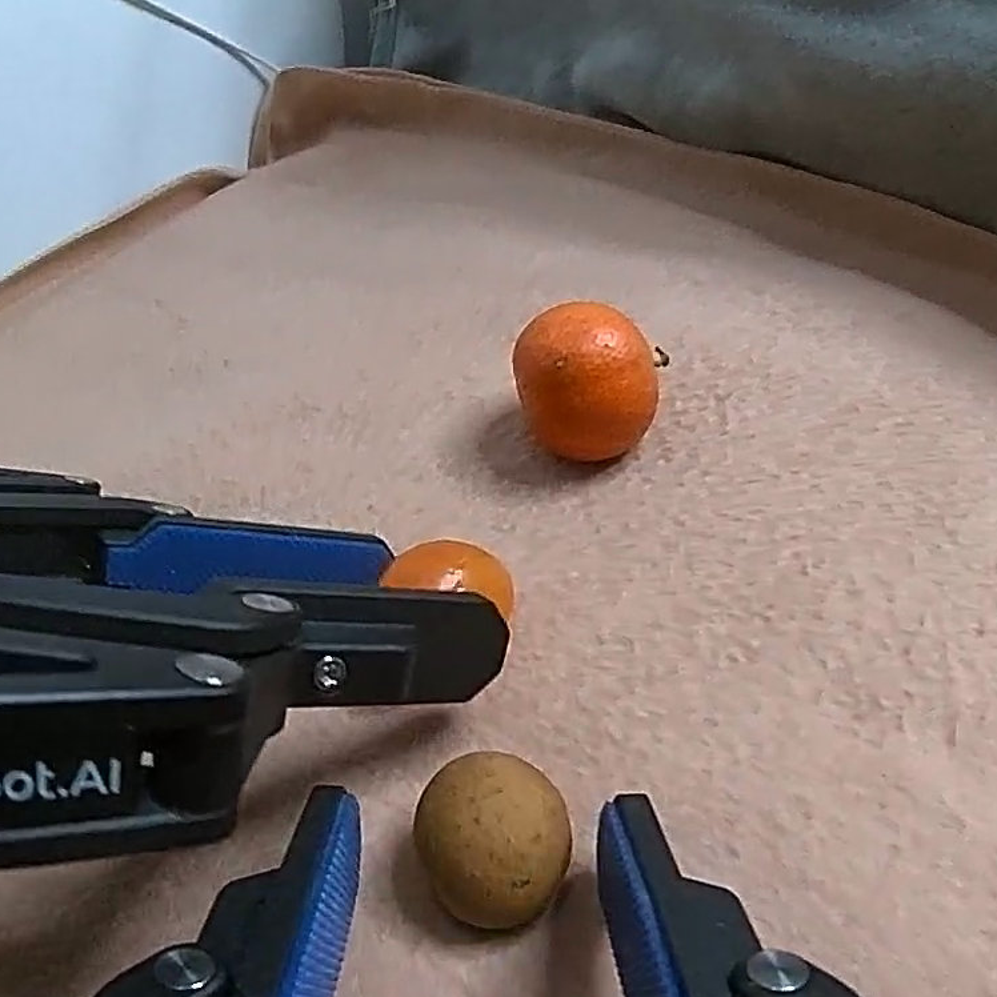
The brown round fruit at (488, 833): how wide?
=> 2.4 cm
